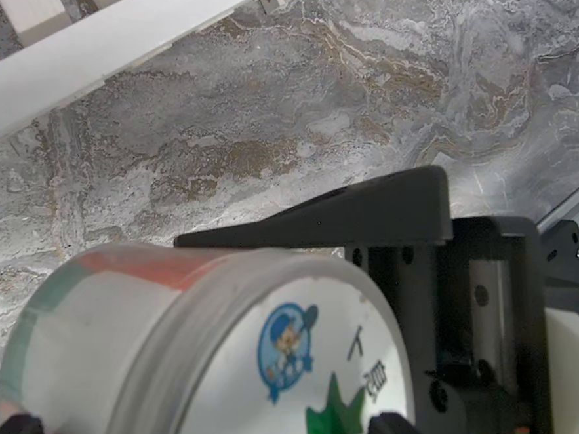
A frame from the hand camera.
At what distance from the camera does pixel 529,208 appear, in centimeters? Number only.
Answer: 47.1
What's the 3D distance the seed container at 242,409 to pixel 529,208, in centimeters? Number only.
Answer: 45.1
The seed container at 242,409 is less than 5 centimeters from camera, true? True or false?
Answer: false
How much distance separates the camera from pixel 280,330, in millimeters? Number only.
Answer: 93
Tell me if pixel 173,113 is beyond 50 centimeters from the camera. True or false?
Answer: false
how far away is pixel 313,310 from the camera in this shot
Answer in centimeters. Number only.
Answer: 10.1
